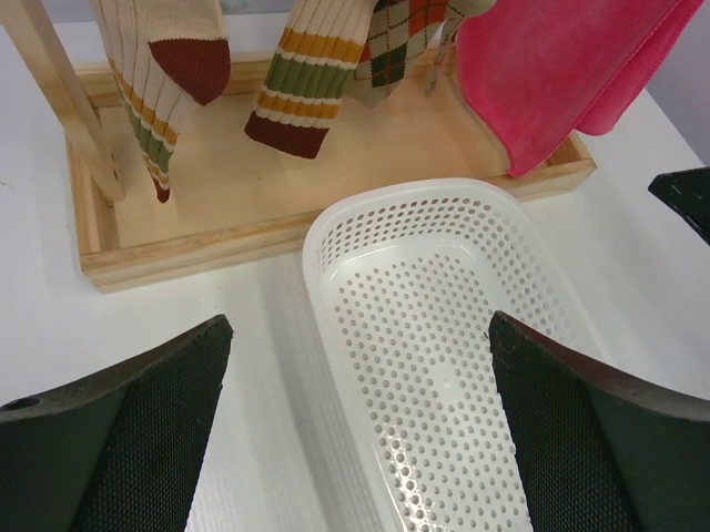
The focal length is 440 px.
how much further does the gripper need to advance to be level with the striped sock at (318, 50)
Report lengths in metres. 0.244 m
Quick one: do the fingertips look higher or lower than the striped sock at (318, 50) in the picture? lower
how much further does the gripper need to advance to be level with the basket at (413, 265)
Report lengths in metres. 0.222 m
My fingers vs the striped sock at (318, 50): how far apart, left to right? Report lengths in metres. 0.029 m left
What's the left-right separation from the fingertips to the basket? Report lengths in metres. 0.058 m right
